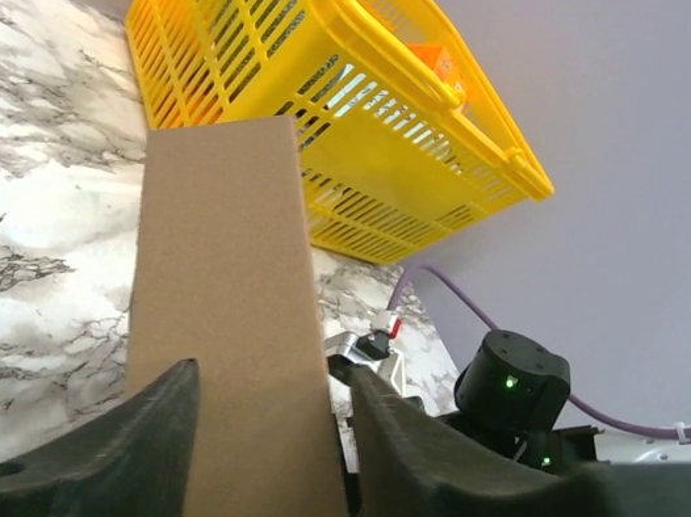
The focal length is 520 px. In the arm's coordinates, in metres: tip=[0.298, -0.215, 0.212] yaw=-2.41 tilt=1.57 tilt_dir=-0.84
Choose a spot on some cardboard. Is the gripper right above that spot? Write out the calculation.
Cardboard: at (223, 298)
Spot straight below the gripper: (272, 377)
Gap right in the image ≈ -0.014 m
Gap up in the image ≈ 0.028 m
Image right, in the arm's axes = (cos(yaw), sin(yaw)) = (cos(-2.41), sin(-2.41)) = (-0.744, -0.668)
Image up, in the arm's axes = (-sin(yaw), cos(yaw)) = (0.668, -0.744)
Move = gap right × image right + gap up × image up = -0.014 × (-0.744, -0.668) + 0.028 × (0.668, -0.744) = (0.029, -0.011) m
New position = tip + move = (0.298, -0.215) + (0.029, -0.011) = (0.327, -0.226) m
Distance to move = √(0.029² + (-0.011)²) = 0.031 m
Lined up (within 0.02 m)? 0.031 ≥ 0.02, so no
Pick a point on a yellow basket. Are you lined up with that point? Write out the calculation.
Yellow basket: at (411, 158)
Spot straight below the gripper: (272, 377)
Gap right in the image ≈ 0.194 m
Gap up in the image ≈ 0.350 m
Image right, in the arm's axes = (cos(yaw), sin(yaw)) = (cos(-2.41), sin(-2.41)) = (-0.744, -0.668)
Image up, in the arm's axes = (-sin(yaw), cos(yaw)) = (0.668, -0.744)
Move = gap right × image right + gap up × image up = 0.194 × (-0.744, -0.668) + 0.350 × (0.668, -0.744) = (0.089, -0.390) m
New position = tip + move = (0.298, -0.215) + (0.089, -0.390) = (0.387, -0.605) m
Distance to move = √(0.089² + (-0.390)²) = 0.400 m
Lined up (within 0.02 m)? 0.400 ≥ 0.02, so no
